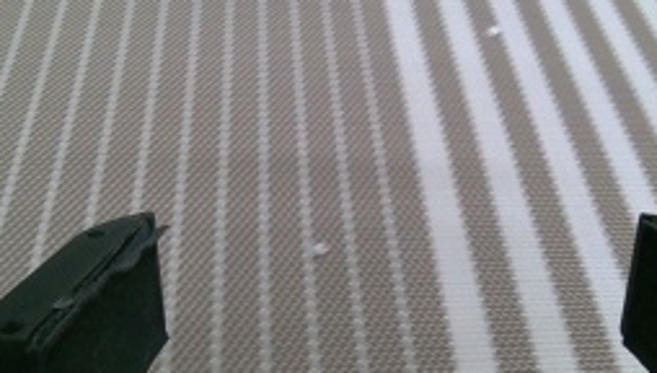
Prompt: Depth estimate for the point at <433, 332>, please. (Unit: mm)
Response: 151 mm.

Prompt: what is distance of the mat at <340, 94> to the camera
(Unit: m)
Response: 0.201 m.

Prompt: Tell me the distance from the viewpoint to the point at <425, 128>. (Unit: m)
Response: 0.194 m.

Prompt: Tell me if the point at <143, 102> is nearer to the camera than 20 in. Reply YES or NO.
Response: YES.

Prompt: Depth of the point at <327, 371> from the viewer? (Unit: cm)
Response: 14.4 cm.

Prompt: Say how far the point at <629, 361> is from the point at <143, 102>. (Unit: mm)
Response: 170 mm.

